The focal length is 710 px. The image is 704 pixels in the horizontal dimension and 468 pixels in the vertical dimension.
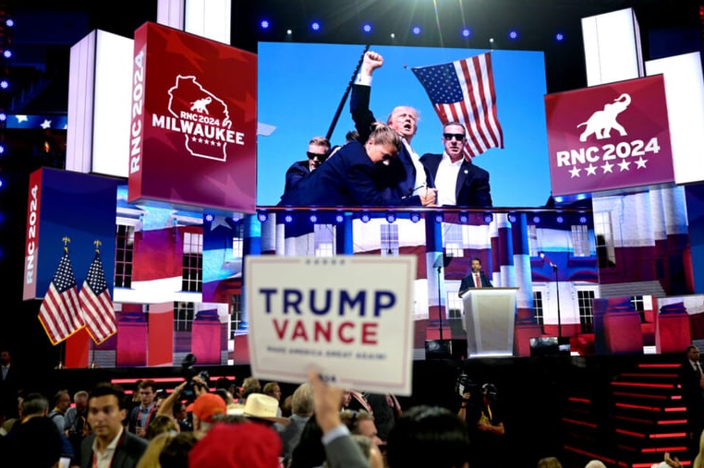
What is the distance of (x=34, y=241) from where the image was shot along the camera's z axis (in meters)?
14.3

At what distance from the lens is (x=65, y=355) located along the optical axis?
1412cm

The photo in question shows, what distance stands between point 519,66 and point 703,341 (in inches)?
346

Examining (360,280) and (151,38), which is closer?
(360,280)

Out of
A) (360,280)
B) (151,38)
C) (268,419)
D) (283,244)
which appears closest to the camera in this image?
(360,280)

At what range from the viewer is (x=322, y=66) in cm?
1899

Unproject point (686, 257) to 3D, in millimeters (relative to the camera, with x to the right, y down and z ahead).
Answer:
(7876, 544, 16514)

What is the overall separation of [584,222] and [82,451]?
57.8 ft

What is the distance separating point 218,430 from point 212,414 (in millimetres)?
2373

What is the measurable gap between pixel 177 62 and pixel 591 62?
10.3 meters

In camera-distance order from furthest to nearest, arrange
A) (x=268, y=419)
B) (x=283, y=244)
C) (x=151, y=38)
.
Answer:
(x=283, y=244) → (x=151, y=38) → (x=268, y=419)

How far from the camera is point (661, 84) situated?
1648 cm

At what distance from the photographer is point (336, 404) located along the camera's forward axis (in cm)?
231

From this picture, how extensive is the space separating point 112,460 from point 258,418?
118 cm

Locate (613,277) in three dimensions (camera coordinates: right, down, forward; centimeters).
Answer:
(644, 107, 1729)

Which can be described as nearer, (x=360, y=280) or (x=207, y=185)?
(x=360, y=280)

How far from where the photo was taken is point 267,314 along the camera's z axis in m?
2.66

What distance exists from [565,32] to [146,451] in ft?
62.1

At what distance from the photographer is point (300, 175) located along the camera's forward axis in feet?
60.4

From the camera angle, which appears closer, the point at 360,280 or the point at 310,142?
the point at 360,280

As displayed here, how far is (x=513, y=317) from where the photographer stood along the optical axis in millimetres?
13413

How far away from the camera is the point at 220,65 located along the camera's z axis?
52.4 feet

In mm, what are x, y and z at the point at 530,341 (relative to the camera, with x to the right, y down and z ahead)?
(4075, 2443, 16065)
